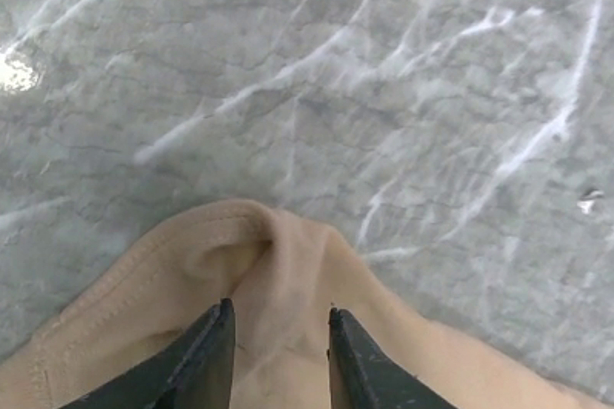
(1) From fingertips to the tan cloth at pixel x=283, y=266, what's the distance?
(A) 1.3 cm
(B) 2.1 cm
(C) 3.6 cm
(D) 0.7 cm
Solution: (C) 3.6 cm
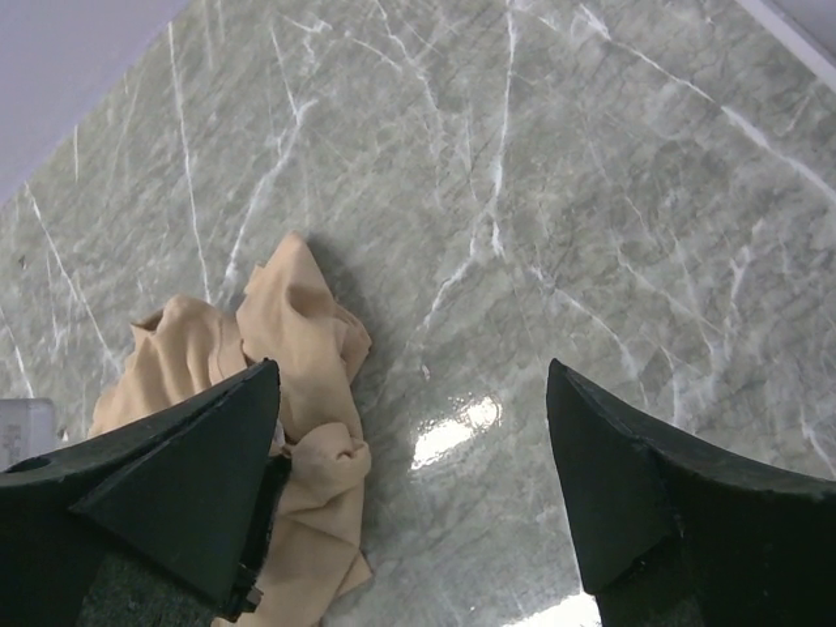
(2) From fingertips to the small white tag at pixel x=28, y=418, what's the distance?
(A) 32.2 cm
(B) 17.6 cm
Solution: (B) 17.6 cm
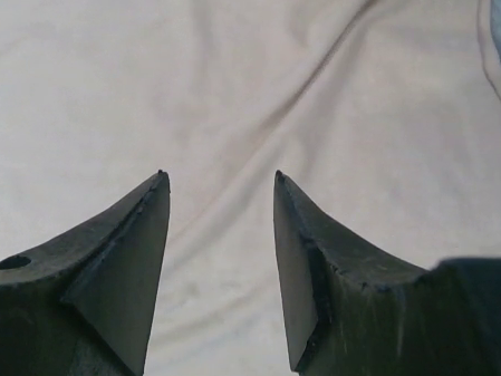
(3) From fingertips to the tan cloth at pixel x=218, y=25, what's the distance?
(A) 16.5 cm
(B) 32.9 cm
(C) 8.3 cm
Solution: (A) 16.5 cm
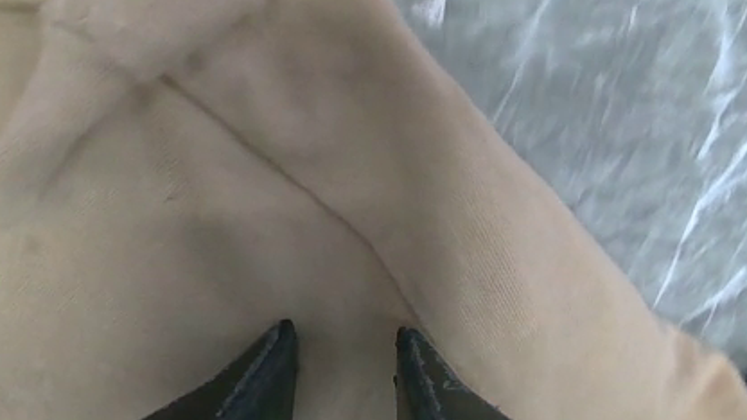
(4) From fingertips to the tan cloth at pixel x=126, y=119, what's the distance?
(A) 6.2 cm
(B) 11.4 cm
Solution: (A) 6.2 cm
